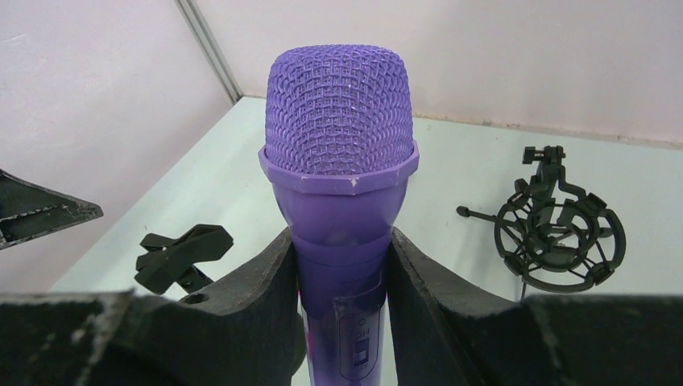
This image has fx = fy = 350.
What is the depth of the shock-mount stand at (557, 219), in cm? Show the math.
Real size ≈ 9.7 cm
Endpoints: (504, 262), (591, 193)
Apparent size = √((591 - 504)² + (262 - 193)²) = 111 px
Depth = focal length · real size / apparent size = 350 · 9.7 / 111 = 30.6 cm
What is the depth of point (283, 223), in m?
0.61
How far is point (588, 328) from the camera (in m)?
0.03
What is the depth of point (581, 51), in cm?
51.0
